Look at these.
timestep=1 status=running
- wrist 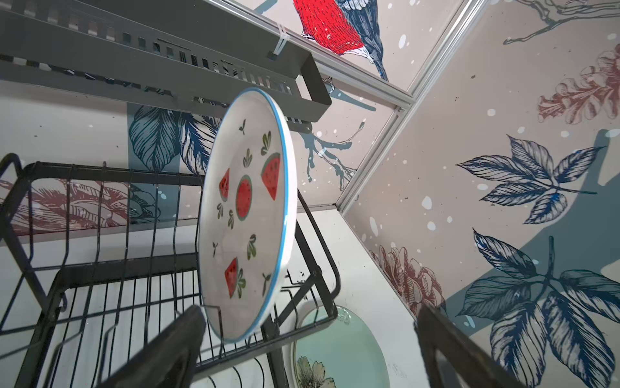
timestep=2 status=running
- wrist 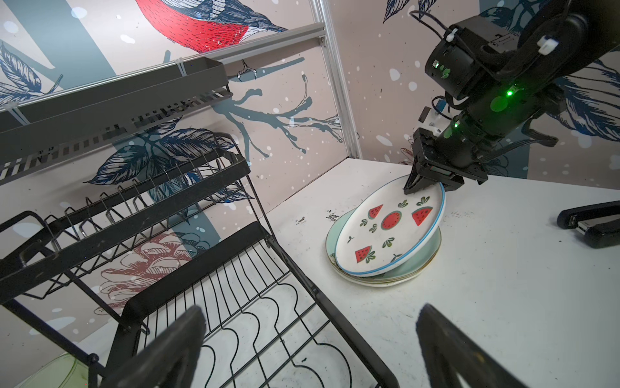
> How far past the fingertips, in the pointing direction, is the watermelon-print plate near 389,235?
Approx. 23.3 cm.
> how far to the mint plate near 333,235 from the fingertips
My estimate: 35.9 cm.
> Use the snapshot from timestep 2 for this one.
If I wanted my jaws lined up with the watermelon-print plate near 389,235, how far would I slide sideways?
Close to 14.0 cm right.
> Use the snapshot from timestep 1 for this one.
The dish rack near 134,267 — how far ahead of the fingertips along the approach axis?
20.7 cm or so.
